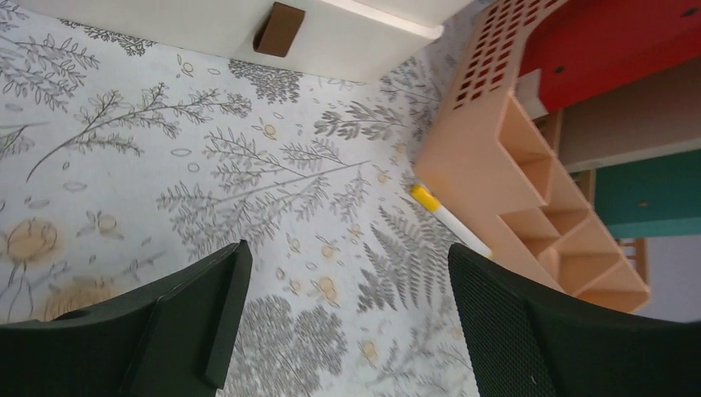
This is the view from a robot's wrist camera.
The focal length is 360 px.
[request] How far in the gripper's pointing direction does the yellow-capped marker at pixel [422, 196] lie beyond the fingertips (cm)? Leave out the unit.
[reply] 13.4
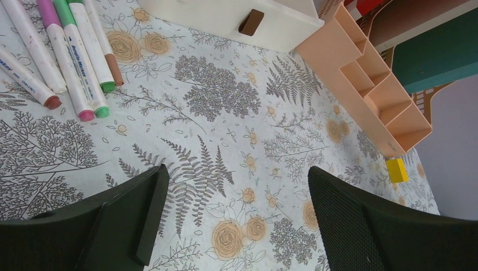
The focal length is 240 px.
[request] How far in the gripper's pointing direction does the peach file organizer at pixel [337, 51] lie beyond the fingertips (cm)? Leave out the unit.
[reply] 30.5
